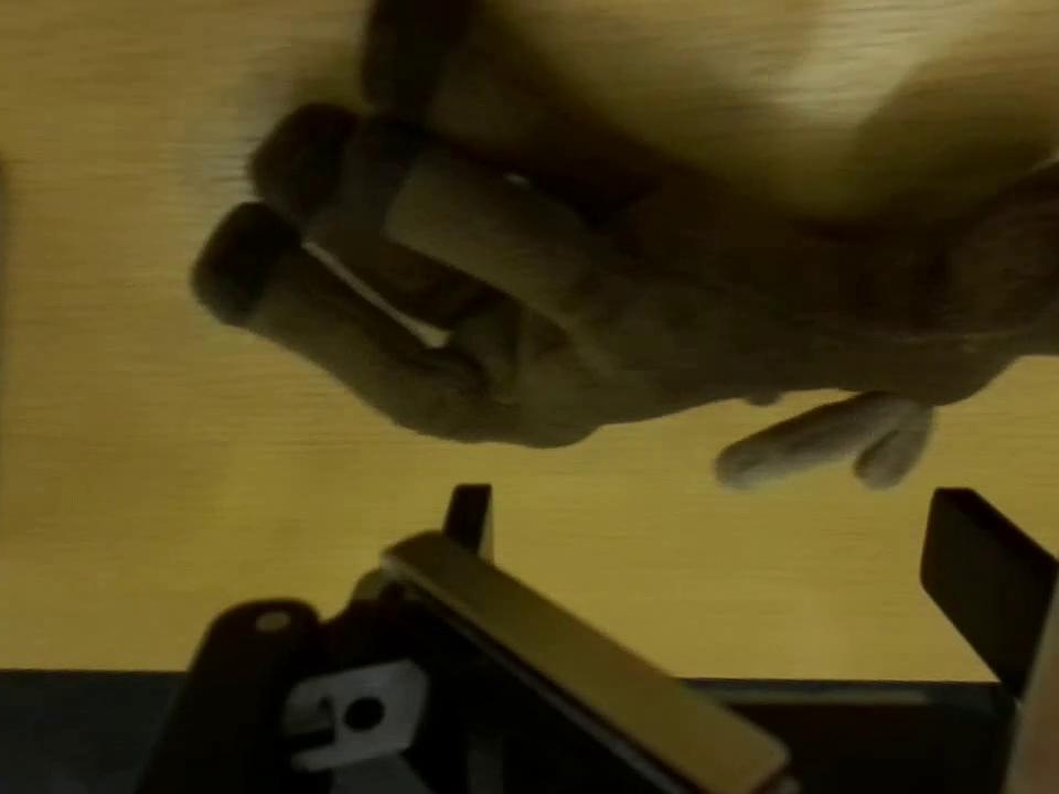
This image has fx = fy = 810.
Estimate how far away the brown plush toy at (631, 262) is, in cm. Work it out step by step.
Real size ≈ 19.1 cm
Edge pixels: (252, 172), (1022, 355)
Size in pixels = sqrt((1022 - 252)^2 + (355 - 172)^2) = 791 px
Depth = focal length * real size / size in pixels = 810 * 19.1 / 791 = 19.6 cm
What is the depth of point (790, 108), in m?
0.200
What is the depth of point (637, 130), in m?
0.207
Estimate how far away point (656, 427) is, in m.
0.297
